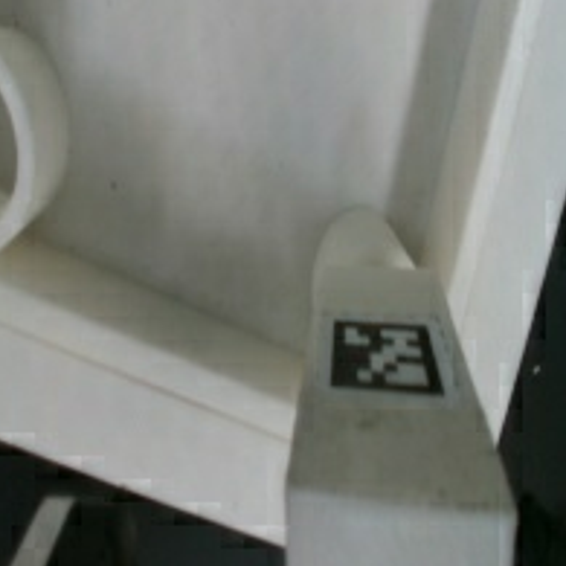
Q: Pixel column 15, row 163 is further than pixel column 468, row 474 by how much?
(A) 4.1 cm (B) 7.8 cm
A: (B)
Q: which is deeper pixel column 413, row 480 or pixel column 547, row 82
(A) pixel column 413, row 480 (B) pixel column 547, row 82
A: (B)
Q: Is pixel column 521, row 280 more distant from the camera than 6.8 cm?
(A) Yes (B) No
A: (A)
Q: What's the distance from my viewpoint to pixel column 120, row 74?
(A) 28.4 cm (B) 56.2 cm (C) 14.3 cm (D) 7.2 cm
A: (C)
Q: What's the z-distance of pixel column 158, row 474 from the camera?
(A) 13.8 cm (B) 7.6 cm
A: (A)
Q: What's the straight distance from pixel column 468, row 474 over to pixel column 547, row 82?
(A) 8.5 cm (B) 3.2 cm (C) 5.2 cm (D) 14.0 cm
A: (A)
